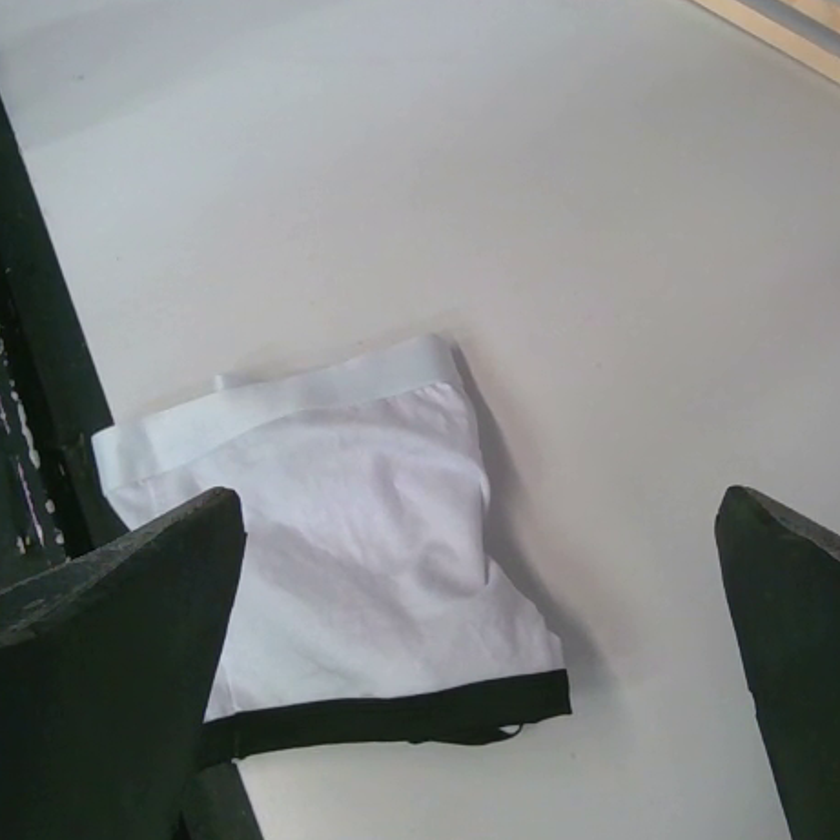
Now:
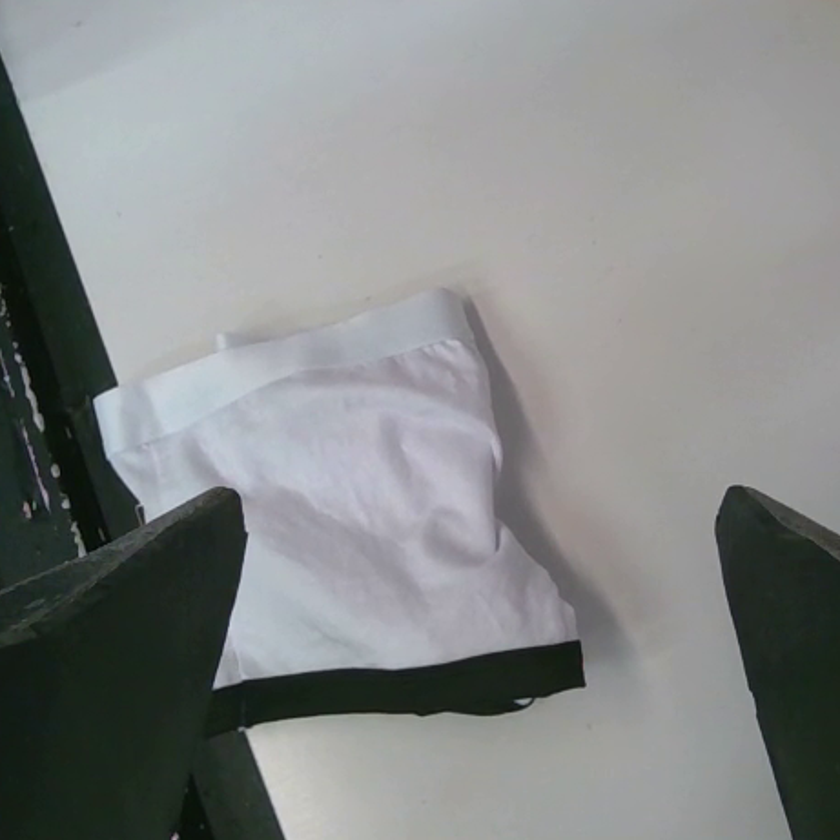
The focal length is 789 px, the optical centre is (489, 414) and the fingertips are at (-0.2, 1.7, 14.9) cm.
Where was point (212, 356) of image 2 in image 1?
[210, 395]
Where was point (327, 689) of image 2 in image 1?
[320, 719]
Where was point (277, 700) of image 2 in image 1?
[271, 731]
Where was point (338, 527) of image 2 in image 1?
[333, 561]
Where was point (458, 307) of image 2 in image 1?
[447, 352]
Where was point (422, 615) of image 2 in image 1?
[416, 645]
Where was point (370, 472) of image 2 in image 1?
[364, 508]
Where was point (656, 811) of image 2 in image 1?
[639, 837]
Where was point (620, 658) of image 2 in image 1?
[602, 688]
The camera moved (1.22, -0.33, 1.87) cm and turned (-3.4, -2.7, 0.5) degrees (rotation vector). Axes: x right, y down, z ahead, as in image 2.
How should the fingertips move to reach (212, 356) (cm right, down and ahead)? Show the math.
Match in image 1: (210, 395)
Lens distortion: small
Corrected for the turn = (210, 395) rotated by (3.4, 2.7, -0.5) degrees = (250, 351)
Disparity in x = 250 - 212 = 38 px
Pixels from centre = 250 - 489 = -239 px
Depth = (focal length × move right - pixels from centre × move ahead) / disparity = (789 × 1.22 - (-239) × 1.87) / 38 = (962.58 - (-446.93)) / 38 = 1409.51 / 38 = 37.1 cm
Right of the camera = (x - centre x) × depth / focal length = (212 - 489) × 37.1 / 789 = -13.0 cm
Down from the camera = (y - centre y) × depth / focal length = (356 - 414) × 37.1 / 789 = -2.7 cm
From the fingertips = (right, down, depth) - fingertips = (-13.0, -2.7, 37.1) - (-0.2, 1.7, 14.9) = (-12.8, -4.4, 22.2) cm
Is that point where the fingertips would close? no
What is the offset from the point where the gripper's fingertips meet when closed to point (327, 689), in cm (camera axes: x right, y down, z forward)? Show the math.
Match in image 1: (320, 719)
Lens distortion: small
Corrected for the turn = (320, 719) rotated by (3.4, 2.7, -0.5) degrees = (364, 665)
Disparity in x = 364 - 327 = 37 px
Pixels from centre = 364 - 489 = -125 px
Depth = (focal length × move right - pixels from centre × move ahead) / disparity = (789 × 1.22 - (-125) × 1.87) / 37 = (962.58 - (-233.75)) / 37 = 1196.33 / 37 = 32.3 cm
Right of the camera = (x - centre x) × depth / focal length = (327 - 489) × 32.3 / 789 = -6.6 cm
Down from the camera = (y - centre y) × depth / focal length = (689 - 414) × 32.3 / 789 = 11.3 cm
From the fingertips = (right, down, depth) - fingertips = (-6.6, 11.3, 32.3) - (-0.2, 1.7, 14.9) = (-6.4, 9.6, 17.4) cm
Is that point where the fingertips would close? no
